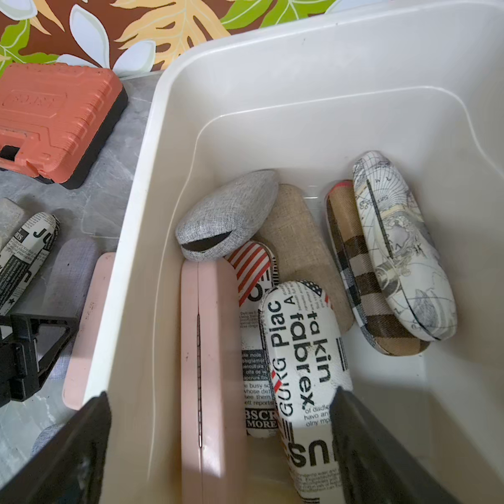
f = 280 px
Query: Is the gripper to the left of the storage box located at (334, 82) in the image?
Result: yes
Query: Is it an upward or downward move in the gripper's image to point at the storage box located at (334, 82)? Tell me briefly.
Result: Head up to aim at the storage box located at (334, 82).
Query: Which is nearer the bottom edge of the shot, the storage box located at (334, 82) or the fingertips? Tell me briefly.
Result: The fingertips are nearer the bottom of the shot than the storage box located at (334, 82).
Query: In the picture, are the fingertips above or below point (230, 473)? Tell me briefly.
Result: The fingertips appear above point (230, 473) in the picture.
